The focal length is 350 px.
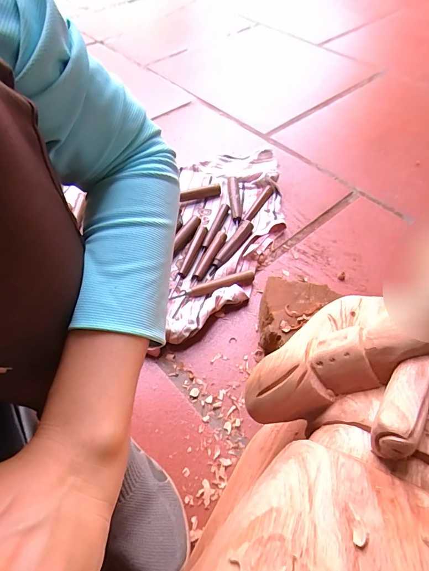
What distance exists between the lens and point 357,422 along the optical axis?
220mm

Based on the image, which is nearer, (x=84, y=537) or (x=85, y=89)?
(x=84, y=537)

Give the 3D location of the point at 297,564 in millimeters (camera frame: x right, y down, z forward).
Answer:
(41, 137, 171)

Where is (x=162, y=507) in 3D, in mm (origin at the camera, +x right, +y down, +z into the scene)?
(-53, 227, 356)

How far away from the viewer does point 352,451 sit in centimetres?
21.0

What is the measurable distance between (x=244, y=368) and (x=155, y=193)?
0.331m

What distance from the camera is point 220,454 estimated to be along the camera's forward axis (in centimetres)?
42.5

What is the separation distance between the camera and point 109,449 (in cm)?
16.9

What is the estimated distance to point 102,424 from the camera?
171 millimetres

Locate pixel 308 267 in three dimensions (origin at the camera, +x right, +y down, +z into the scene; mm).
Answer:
(167, -32, 616)

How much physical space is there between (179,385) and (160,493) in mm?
141

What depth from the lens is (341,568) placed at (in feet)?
0.545

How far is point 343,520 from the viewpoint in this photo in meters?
0.180

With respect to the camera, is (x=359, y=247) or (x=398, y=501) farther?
(x=359, y=247)

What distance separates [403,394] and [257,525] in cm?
11.0

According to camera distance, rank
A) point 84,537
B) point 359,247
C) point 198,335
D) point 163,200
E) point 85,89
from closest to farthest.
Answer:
point 84,537
point 85,89
point 163,200
point 198,335
point 359,247

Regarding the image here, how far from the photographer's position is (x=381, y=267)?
607 mm

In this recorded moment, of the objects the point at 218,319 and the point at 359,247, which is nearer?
the point at 218,319

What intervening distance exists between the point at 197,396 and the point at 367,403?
0.283m

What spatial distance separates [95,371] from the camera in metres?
0.183

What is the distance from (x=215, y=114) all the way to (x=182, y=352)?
0.724 meters

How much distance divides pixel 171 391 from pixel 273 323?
0.550ft

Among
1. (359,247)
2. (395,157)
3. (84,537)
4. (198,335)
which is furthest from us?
(395,157)
